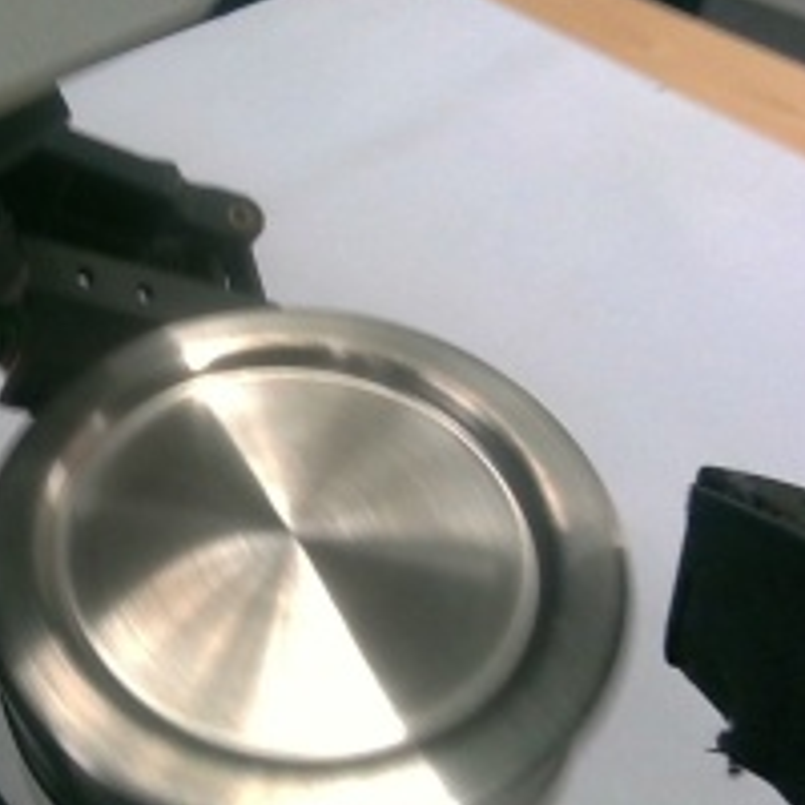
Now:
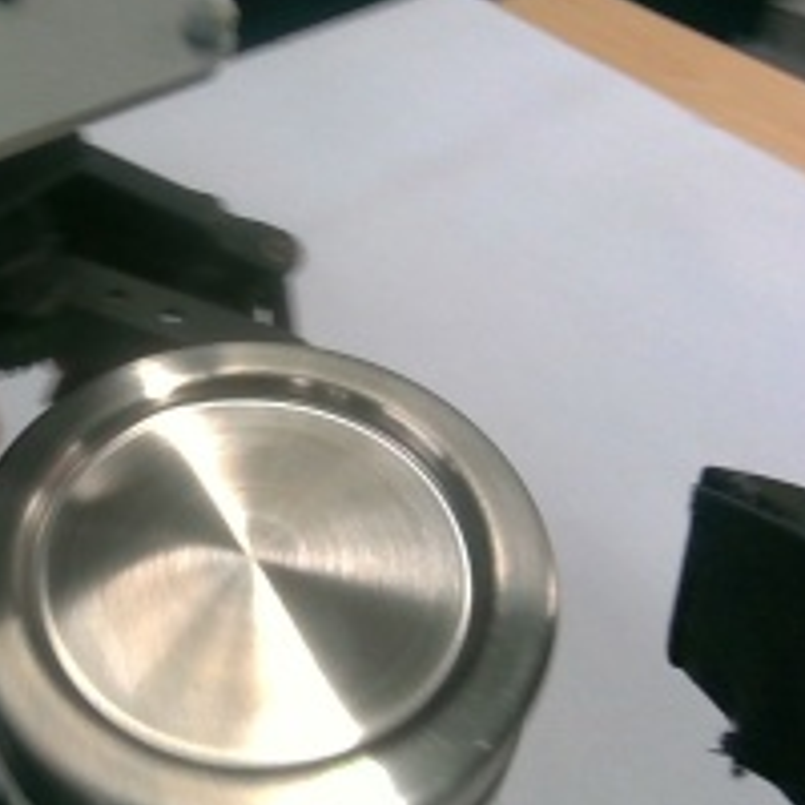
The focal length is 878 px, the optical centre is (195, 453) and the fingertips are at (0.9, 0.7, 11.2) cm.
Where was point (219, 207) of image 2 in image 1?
[180, 176]
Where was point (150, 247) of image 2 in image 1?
[108, 224]
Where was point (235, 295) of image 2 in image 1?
[202, 269]
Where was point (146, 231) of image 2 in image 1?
[102, 207]
